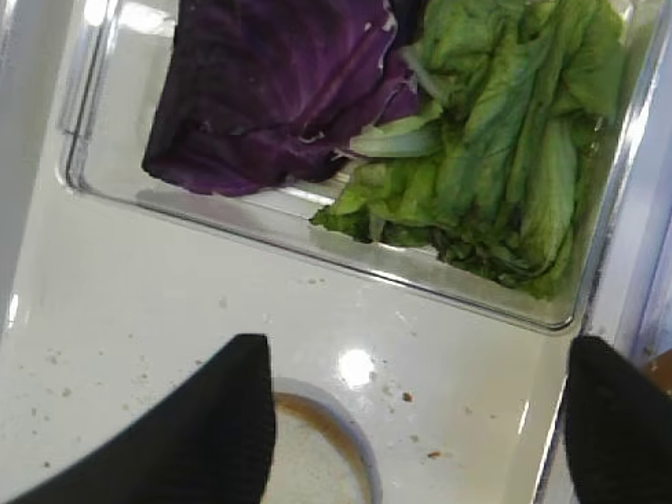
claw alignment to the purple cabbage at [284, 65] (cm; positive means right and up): [-4.9, +3.0]
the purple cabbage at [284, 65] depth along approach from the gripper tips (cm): 15.1
